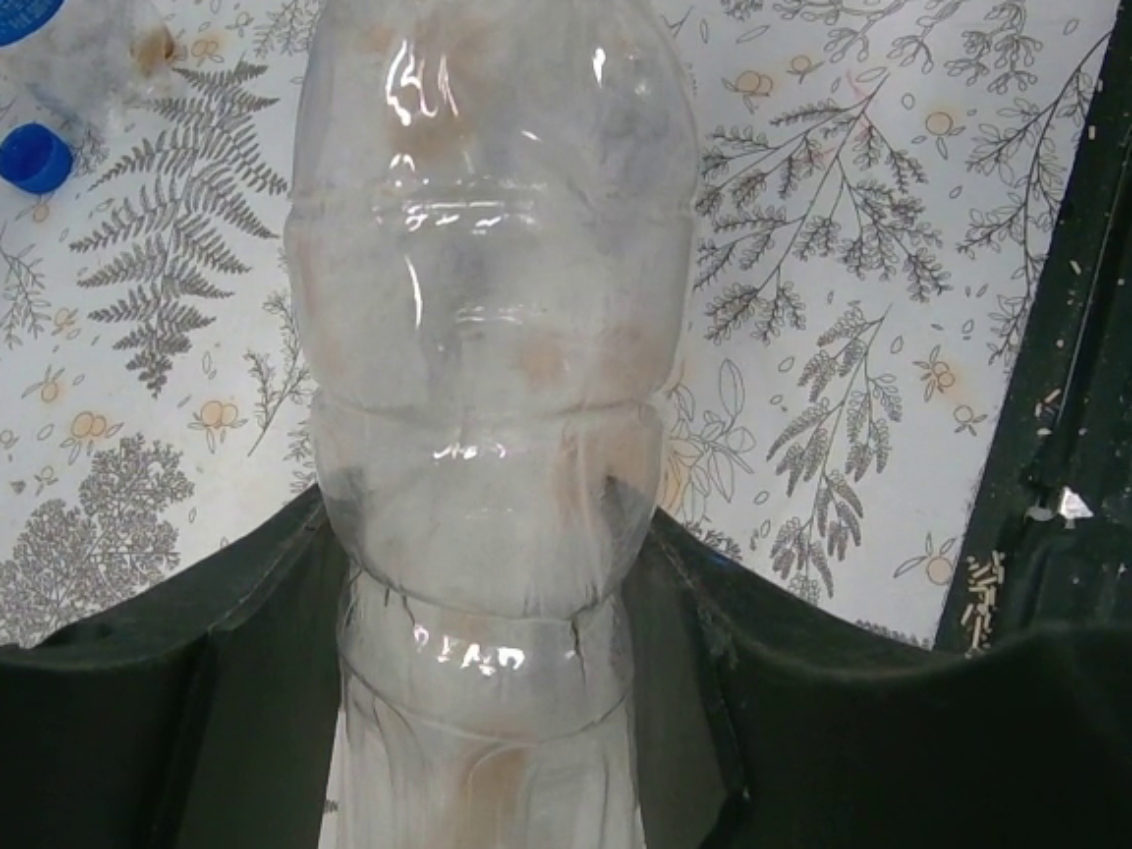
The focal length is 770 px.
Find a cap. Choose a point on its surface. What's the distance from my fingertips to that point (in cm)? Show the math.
Where the fingertips would meet: at (484, 495), depth ≈ 14.9 cm
Cap: at (32, 158), depth ≈ 34.7 cm
Forward = object depth − fingertip depth = 34.7 − 14.9 = 19.8 cm
Right of the fingertips ≈ -20.8 cm
Down from the fingertips ≈ -12.9 cm
Distance = √(forward² + right² + down²) = √(19.8² + (-20.8)² + (-12.9)²) = 31.5 cm
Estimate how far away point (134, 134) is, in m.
0.353
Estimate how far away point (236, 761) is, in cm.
8.2
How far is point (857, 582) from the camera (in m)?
0.247
